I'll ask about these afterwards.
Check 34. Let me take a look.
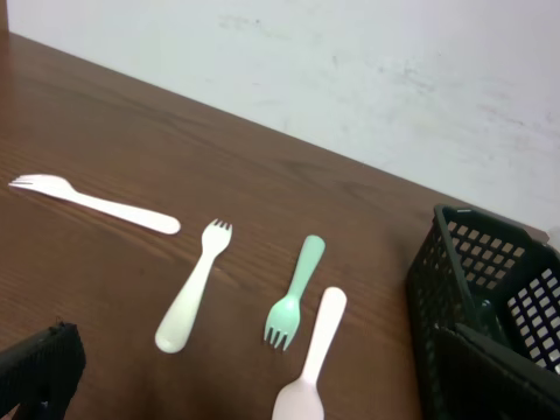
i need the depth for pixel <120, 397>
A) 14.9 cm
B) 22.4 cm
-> B
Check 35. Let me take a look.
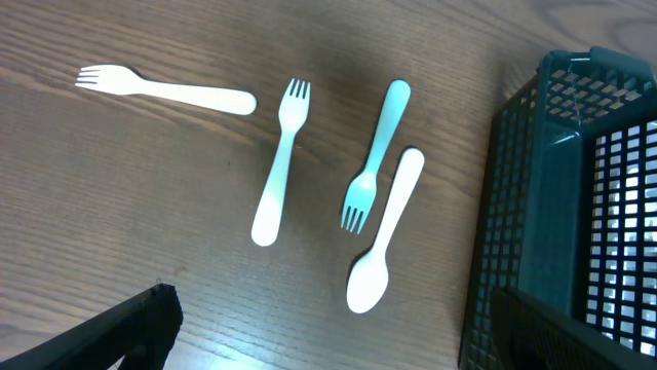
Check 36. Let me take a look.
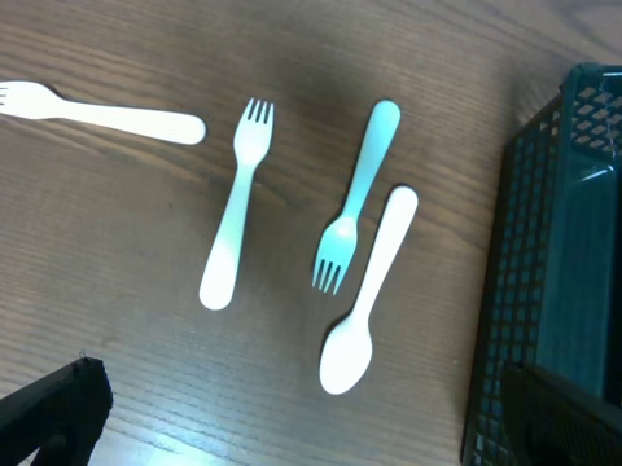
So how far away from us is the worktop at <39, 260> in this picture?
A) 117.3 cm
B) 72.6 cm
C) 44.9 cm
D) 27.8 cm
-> D
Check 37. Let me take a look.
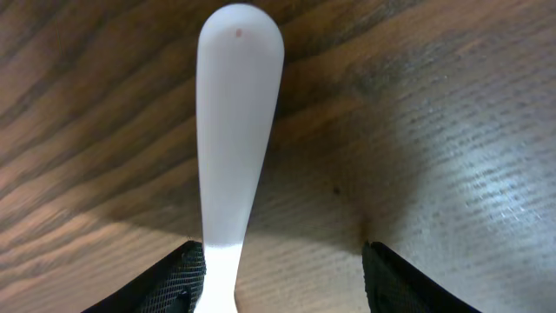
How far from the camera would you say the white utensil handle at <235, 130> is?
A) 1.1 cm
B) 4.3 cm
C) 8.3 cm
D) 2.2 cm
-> C
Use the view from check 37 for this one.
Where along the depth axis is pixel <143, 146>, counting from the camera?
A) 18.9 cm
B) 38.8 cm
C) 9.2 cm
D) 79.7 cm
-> C
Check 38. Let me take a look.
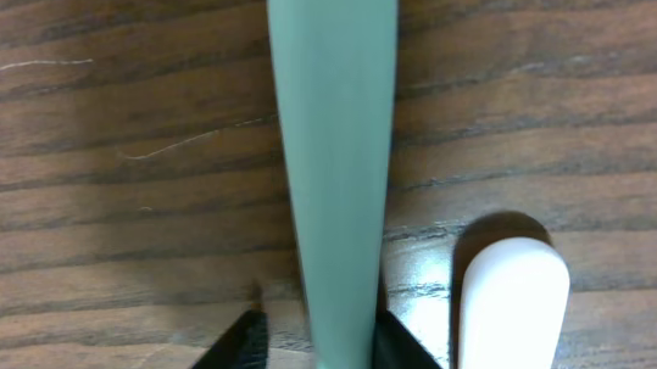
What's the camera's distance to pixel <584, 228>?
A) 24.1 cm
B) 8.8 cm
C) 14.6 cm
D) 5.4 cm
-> B
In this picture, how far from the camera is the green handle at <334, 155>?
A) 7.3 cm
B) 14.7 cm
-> A
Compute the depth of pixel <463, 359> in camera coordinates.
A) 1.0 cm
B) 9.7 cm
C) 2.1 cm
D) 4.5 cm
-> B
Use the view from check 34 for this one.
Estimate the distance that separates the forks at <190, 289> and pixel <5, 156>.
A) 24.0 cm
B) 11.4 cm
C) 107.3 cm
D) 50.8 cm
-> A
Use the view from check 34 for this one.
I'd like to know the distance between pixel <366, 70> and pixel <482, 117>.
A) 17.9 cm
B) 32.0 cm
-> A
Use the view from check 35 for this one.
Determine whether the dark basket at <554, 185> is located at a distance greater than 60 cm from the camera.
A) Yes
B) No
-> B
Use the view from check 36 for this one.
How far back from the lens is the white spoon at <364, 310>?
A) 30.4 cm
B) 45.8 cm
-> A
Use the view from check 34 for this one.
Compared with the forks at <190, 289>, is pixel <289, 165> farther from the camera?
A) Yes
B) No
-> A
